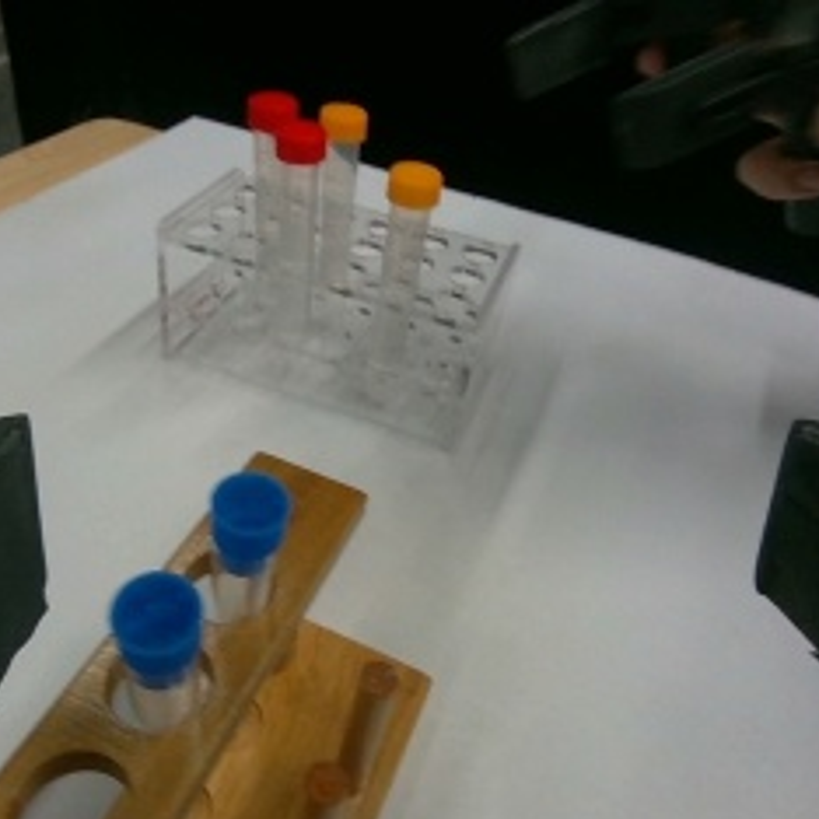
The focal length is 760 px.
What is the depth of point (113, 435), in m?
0.343
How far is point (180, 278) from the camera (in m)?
0.456
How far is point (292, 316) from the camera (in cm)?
35.8
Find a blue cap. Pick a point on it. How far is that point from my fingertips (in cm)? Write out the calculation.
Where the fingertips would meet: pixel (393, 471), depth ≈ 11.4 cm
Blue cap: pixel (250, 498), depth ≈ 15.7 cm
Ahead = object depth - fingertip depth = 15.7 - 11.4 = 4.3 cm
Right of the fingertips ≈ -2.6 cm
Down from the fingertips ≈ 0.9 cm
Distance = sqrt(ahead^2 + right^2 + down^2) = sqrt(4.3^2 + (-2.6)^2 + 0.9^2) = 5.1 cm
